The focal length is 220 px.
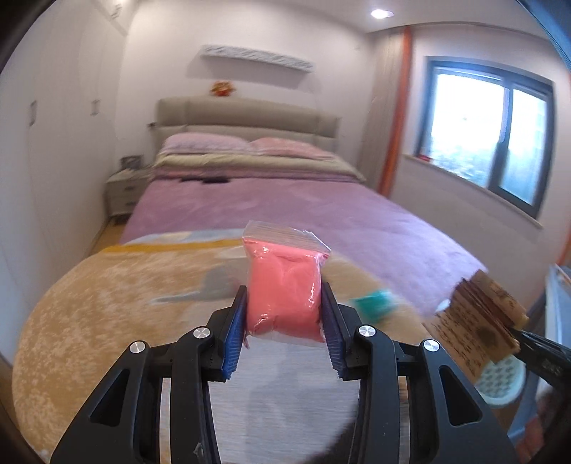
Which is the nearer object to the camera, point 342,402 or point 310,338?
point 310,338

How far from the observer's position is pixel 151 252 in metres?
0.309

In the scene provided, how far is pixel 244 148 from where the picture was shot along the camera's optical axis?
150.3cm

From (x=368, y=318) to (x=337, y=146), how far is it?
2544mm

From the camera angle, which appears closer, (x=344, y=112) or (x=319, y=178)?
(x=319, y=178)

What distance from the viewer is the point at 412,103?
1.753 meters

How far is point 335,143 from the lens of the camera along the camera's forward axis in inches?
89.84

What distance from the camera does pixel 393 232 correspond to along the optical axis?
3.365 ft

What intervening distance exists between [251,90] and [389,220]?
5.838 feet

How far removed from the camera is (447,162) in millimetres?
1629

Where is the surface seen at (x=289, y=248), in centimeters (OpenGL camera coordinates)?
(0.2, -0.7, -12.1)

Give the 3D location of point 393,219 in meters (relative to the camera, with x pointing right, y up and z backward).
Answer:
(0.636, 0.100, -1.198)

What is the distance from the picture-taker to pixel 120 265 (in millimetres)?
262

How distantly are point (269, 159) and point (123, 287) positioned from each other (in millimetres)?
1449

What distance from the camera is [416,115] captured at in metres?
1.751

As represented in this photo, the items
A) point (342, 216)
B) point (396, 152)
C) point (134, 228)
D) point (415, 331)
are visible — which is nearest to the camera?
point (415, 331)

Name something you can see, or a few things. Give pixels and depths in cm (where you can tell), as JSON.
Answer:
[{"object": "purple cover", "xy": [285, 207], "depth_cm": 107.9}, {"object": "tan blanket", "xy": [107, 303], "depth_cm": 20.0}, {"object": "window", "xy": [489, 132]}, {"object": "pink-filled clear plastic bag", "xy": [283, 286]}, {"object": "nightstand", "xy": [123, 193], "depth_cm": 152.3}]

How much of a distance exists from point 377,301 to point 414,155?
7.488 feet
